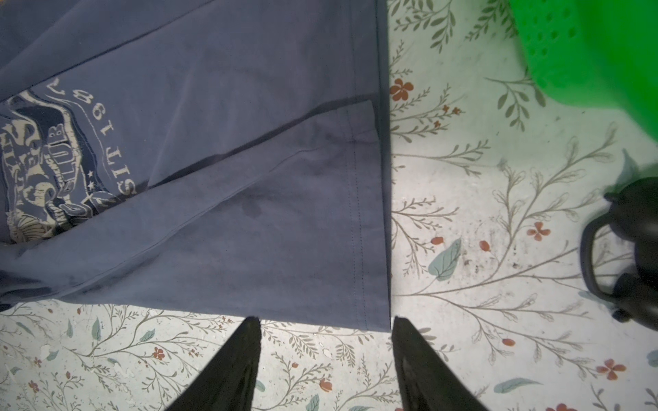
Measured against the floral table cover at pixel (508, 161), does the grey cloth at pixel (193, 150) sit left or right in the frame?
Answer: Left
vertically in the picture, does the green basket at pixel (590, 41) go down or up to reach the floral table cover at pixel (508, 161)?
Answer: Down
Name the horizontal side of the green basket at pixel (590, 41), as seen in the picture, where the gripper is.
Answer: Left
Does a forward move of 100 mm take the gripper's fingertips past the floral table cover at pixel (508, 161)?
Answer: Yes
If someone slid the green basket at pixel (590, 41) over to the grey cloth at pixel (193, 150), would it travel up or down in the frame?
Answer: Down
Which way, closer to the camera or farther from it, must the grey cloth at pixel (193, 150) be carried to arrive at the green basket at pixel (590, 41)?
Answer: Closer
